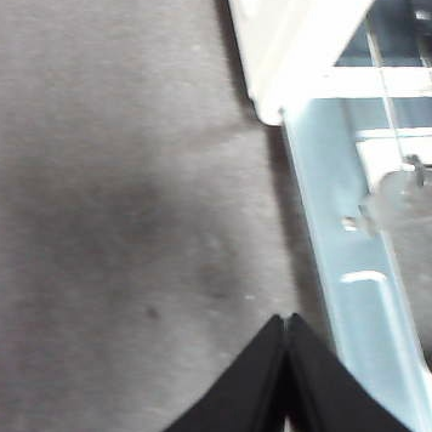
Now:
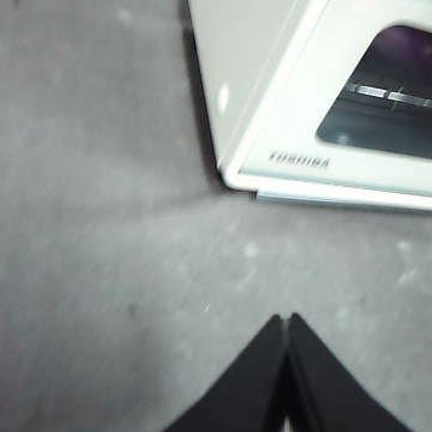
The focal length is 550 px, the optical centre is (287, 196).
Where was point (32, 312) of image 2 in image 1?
[22, 337]
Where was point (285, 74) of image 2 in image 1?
out of view
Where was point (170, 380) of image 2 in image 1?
hidden
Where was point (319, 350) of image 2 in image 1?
on the gripper
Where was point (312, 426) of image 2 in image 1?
on the gripper
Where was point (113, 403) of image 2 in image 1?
out of view
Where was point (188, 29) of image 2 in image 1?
out of view
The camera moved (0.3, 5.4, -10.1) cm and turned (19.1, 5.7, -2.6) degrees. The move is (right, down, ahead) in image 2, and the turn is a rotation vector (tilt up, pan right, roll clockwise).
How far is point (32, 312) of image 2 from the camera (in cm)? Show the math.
In image 1: (22, 337)
Lens distortion: small
With the camera's turn undone = (22, 337) rotated by (-19.1, -5.7, 2.6) degrees = (-113, 560)
Shift in y = 560 - 312 = 248 px
Pixels from centre = 560 - 196 = 364 px
Depth = (focal length × move down - pixels from centre × move ahead) / shift = (550 × 5.4 - 364 × (-10.1)) / 248 = (2970 - (-3676.4)) / 248 = 6646.4 / 248 = 26.8 cm
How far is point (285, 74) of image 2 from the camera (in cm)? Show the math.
In image 1: out of view, so can't triangulate
Estimated depth ≈ 27.9 cm
